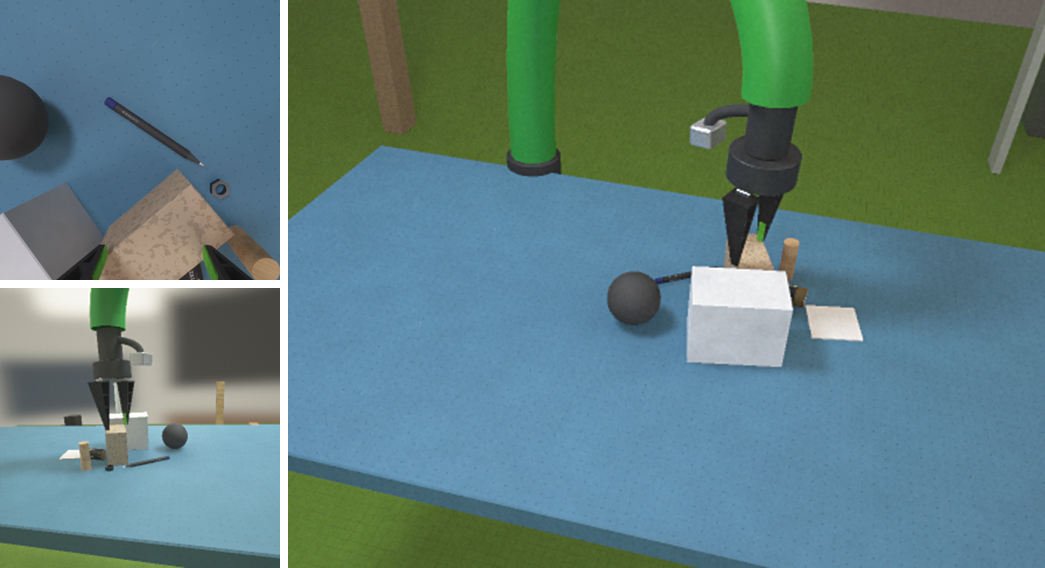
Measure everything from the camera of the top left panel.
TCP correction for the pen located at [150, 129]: 4 mm to the left; 78 mm up
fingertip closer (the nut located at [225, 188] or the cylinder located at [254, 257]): the cylinder
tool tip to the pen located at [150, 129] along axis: 69 mm
